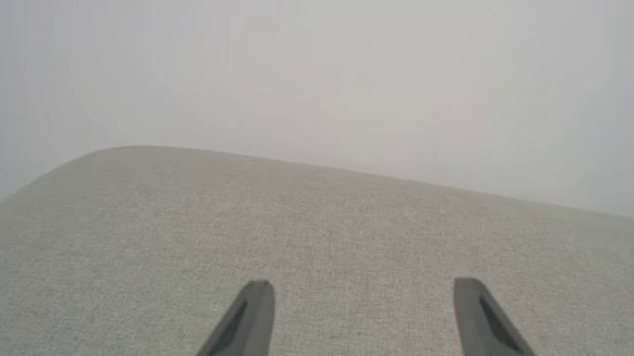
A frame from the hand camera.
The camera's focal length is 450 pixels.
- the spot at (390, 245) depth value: 36.7 centimetres.
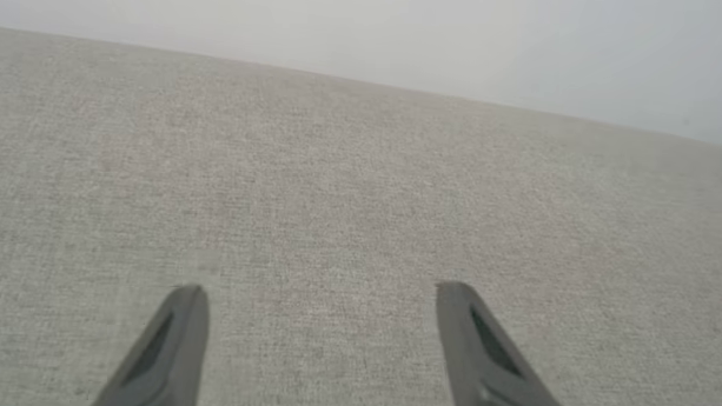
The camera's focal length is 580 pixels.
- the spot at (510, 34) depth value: 63.9 centimetres.
